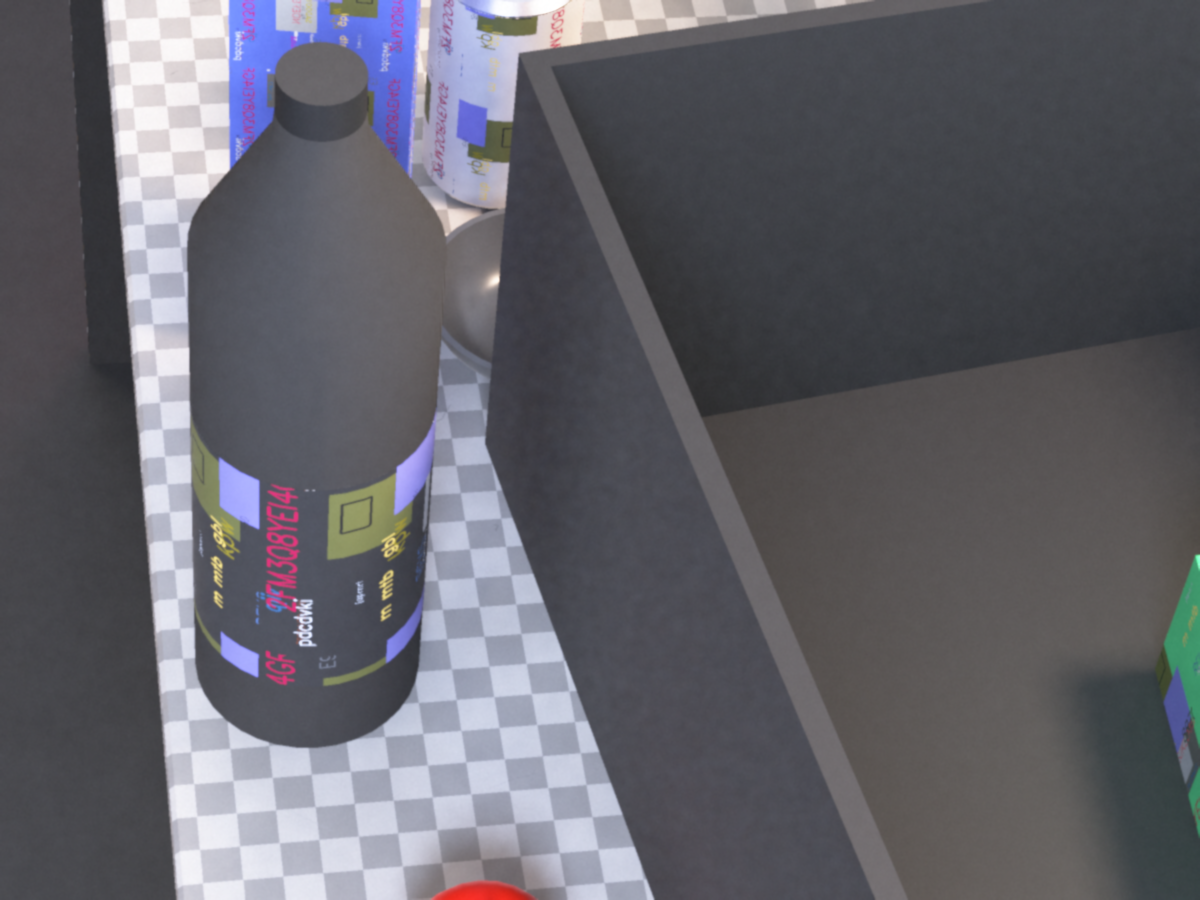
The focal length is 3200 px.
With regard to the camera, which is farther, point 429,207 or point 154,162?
point 154,162

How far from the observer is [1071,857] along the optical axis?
1226 mm

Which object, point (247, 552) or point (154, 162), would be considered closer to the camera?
point (247, 552)

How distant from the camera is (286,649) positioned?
3.892 ft

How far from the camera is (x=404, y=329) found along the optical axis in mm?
1072

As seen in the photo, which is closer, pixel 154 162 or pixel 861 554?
pixel 861 554

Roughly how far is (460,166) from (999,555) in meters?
0.30

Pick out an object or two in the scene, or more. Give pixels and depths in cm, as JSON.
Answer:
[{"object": "bottle", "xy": [312, 415], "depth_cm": 108.6}]

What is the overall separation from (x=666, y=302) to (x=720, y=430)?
0.08 metres

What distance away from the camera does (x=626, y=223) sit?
1.25 metres

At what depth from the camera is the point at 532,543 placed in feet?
4.23

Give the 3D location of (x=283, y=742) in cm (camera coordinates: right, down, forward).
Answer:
(-12.2, 11.2, 123.1)

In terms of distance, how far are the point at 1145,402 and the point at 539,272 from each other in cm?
31.9

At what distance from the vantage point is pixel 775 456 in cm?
134.6

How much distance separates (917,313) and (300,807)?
340 millimetres

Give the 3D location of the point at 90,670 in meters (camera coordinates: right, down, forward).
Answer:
(-0.351, 0.152, 2.207)

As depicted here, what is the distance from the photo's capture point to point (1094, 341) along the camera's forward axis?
140.1 cm

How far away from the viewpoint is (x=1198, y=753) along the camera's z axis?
123.5 centimetres
